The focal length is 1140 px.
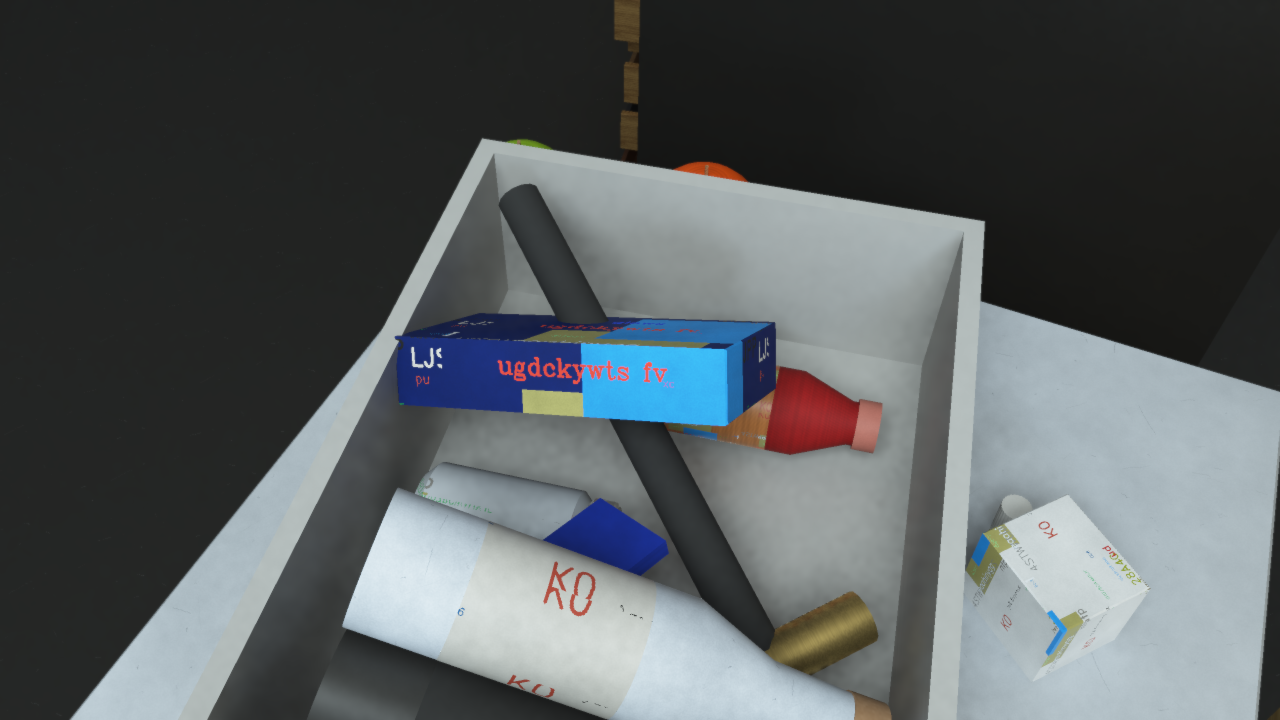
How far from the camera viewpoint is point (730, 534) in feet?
2.116

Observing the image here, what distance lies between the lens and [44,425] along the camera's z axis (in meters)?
1.850

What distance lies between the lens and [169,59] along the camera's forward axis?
8.249 feet

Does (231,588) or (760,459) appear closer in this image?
(231,588)

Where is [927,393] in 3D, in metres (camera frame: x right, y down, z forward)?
(0.169, 0.020, 0.669)

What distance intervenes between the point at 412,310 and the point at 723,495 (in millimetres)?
209

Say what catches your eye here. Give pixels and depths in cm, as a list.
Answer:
- box (1051, 586): 56.6 cm
- bottle (571, 626): 45.0 cm

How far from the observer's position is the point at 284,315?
79.41 inches

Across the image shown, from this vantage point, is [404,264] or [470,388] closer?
[470,388]

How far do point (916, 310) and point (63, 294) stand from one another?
71.26 inches

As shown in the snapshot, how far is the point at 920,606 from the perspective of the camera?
1.748 ft

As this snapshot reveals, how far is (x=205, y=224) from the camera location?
85.35 inches

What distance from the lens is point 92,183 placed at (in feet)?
7.349

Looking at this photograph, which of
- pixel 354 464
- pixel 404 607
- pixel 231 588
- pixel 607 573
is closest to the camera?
pixel 404 607

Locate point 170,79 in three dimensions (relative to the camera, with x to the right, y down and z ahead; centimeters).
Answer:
(-101.9, -60.9, 246.6)

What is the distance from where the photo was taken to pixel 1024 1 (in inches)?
34.77

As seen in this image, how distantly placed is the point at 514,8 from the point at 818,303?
7.050 feet

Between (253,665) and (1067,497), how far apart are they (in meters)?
0.412
